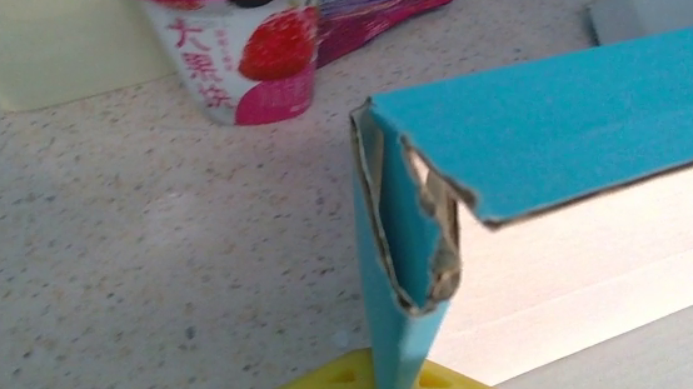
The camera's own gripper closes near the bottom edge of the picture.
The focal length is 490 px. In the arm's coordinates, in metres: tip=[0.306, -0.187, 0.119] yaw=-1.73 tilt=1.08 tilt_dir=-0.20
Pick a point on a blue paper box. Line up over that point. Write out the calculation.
Blue paper box: pixel (518, 143)
Spot straight below the gripper: (390, 384)
Error right in the picture ~ 0.010 m
Error up in the picture ~ 0.012 m
Picture right, in the arm's axes = (cos(yaw), sin(yaw)) = (cos(-1.73), sin(-1.73)) = (-0.159, -0.987)
Picture up, in the arm's axes = (-sin(yaw), cos(yaw)) = (0.987, -0.159)
Move = error right * picture right + error up * picture up = 0.010 * (-0.159, -0.987) + 0.012 * (0.987, -0.159) = (0.010, -0.012) m
Target = tip + move = (0.306, -0.187) + (0.010, -0.012) = (0.316, -0.199) m
Length of the move = sqrt(0.010**2 + (-0.012)**2) = 0.016 m
Lined up before moving (within 0.02 m)? 0.016 < 0.02, so yes
